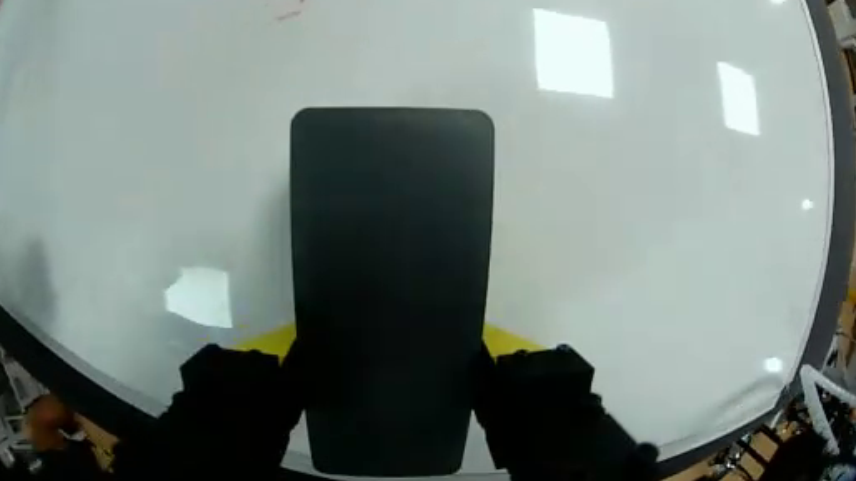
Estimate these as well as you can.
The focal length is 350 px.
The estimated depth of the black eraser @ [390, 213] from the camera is 80 millimetres.
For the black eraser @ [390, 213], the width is 48 millimetres.
